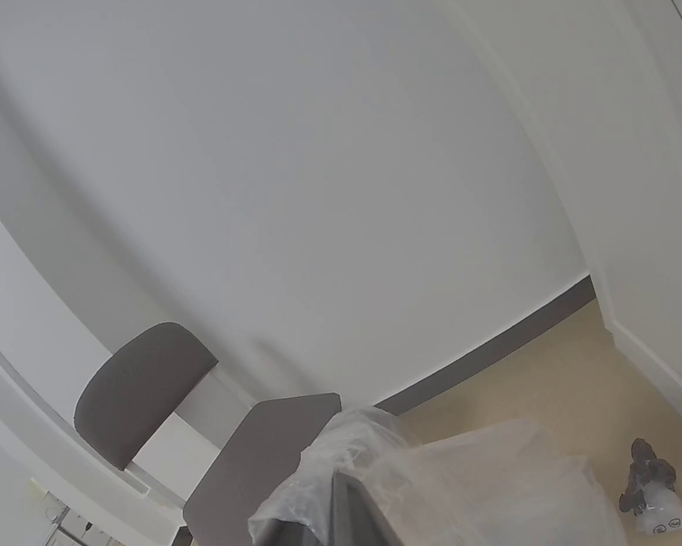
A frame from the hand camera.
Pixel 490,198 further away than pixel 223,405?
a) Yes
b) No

b

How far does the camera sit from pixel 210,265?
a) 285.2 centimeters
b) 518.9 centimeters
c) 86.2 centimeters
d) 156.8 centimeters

c

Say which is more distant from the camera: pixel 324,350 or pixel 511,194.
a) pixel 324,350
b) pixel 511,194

a

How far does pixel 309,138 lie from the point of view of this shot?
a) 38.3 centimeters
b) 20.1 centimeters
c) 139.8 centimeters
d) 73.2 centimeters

d

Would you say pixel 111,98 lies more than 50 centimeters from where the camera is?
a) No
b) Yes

b

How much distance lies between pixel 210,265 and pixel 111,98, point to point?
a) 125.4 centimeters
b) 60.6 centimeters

b

